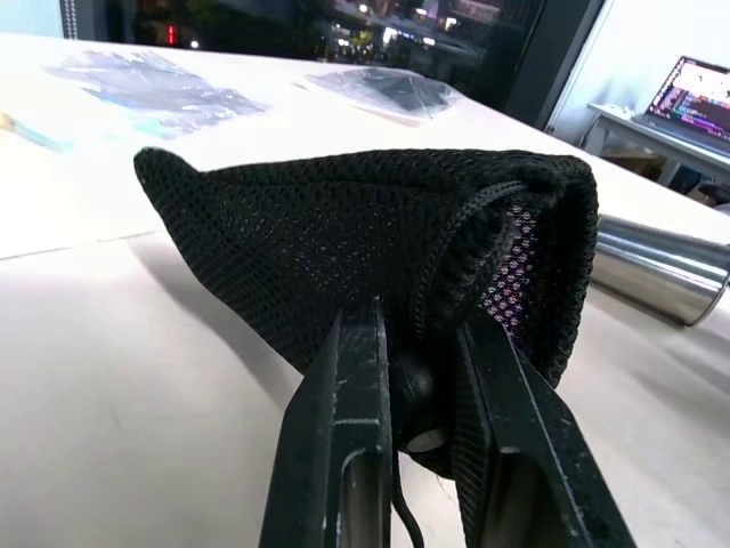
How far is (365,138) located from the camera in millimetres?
473

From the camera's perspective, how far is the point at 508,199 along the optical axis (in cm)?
8.5

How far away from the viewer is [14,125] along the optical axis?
29.4cm

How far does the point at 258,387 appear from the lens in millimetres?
173

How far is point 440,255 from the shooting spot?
0.08 metres

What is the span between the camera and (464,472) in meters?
0.07

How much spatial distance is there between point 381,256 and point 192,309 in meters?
0.13

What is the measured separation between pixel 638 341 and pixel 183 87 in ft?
1.51

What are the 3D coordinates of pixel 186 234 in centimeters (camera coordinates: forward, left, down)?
(15.7, 6.3, -1.4)

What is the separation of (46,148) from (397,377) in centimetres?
31.9

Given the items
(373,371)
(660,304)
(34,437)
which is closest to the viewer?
(373,371)

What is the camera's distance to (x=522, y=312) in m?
0.11

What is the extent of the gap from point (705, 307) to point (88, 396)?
0.34 metres

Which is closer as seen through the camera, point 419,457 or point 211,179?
point 419,457

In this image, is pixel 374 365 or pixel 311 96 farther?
pixel 311 96

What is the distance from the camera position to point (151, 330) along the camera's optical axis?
18.5cm

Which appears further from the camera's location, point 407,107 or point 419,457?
point 407,107

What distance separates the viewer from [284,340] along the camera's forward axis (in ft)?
0.45

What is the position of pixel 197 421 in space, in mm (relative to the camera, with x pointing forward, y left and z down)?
(155, 59, 51)

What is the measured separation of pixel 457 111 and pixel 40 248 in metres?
0.59

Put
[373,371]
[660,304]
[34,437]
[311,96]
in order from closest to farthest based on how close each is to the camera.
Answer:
1. [373,371]
2. [34,437]
3. [660,304]
4. [311,96]

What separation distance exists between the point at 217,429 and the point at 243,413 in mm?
11

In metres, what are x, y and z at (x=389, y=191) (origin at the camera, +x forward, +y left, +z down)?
(0.096, -0.005, -0.018)
